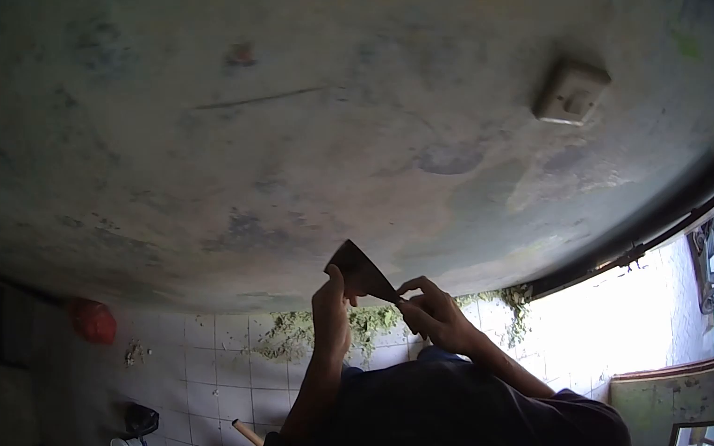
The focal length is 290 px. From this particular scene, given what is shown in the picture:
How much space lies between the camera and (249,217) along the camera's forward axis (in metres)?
0.422

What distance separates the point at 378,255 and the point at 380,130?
1.416 feet

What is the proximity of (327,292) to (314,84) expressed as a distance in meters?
0.299

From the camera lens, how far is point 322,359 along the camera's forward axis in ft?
1.287

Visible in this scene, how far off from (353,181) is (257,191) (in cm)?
12.5

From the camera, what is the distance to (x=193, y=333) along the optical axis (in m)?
1.405

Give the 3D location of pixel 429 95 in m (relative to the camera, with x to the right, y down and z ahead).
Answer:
(0.066, -0.114, 0.235)

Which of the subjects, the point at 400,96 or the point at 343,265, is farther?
the point at 343,265

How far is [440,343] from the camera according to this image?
36.6 centimetres

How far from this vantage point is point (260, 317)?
145.7cm

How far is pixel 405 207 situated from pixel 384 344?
3.918 feet

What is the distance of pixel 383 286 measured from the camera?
0.413m

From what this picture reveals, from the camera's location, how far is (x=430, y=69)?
0.207 m

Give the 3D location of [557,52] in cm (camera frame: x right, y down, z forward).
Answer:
(17.6, -14.7, 17.0)

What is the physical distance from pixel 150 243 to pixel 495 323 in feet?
5.420

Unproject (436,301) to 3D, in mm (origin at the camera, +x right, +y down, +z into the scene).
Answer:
(113, 110, 387)

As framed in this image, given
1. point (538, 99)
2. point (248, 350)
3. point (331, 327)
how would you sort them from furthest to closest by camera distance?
point (248, 350)
point (331, 327)
point (538, 99)

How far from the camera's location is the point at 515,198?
1.424 ft

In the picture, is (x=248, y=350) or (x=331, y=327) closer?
(x=331, y=327)

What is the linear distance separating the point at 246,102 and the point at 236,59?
0.152 ft

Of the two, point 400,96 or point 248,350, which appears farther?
point 248,350

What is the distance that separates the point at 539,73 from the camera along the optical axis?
7.84 inches

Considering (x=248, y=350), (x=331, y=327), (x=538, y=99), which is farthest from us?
(x=248, y=350)
